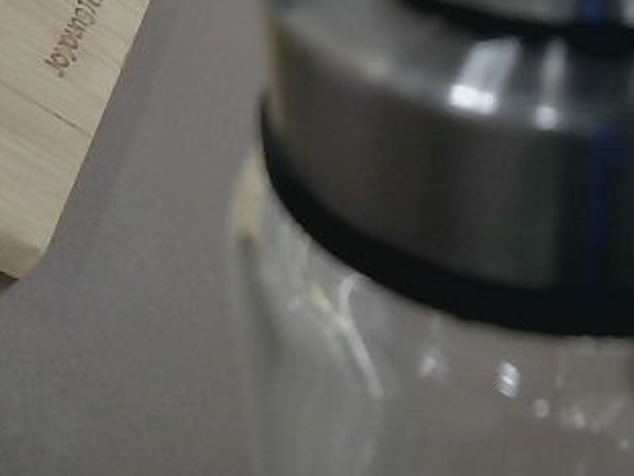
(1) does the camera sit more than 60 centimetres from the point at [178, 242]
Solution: no
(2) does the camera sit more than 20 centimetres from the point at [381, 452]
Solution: yes
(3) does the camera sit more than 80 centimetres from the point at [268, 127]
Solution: no
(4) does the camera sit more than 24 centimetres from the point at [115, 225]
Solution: yes
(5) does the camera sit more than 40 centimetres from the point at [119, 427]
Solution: no
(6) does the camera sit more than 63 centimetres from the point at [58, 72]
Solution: no
